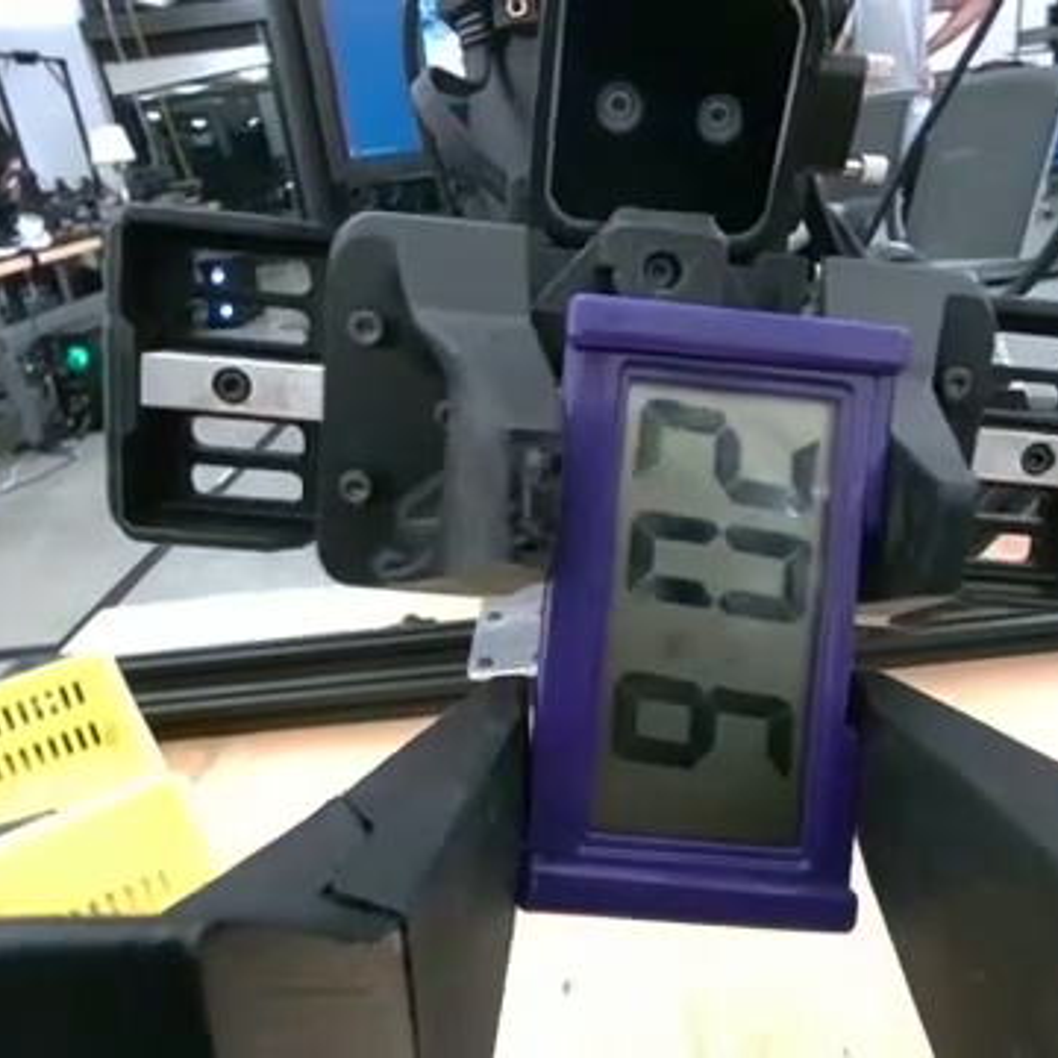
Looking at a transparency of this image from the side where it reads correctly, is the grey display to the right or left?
right
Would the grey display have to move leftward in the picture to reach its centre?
yes
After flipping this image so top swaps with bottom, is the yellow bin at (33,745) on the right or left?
left
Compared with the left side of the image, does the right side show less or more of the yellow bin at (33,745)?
less
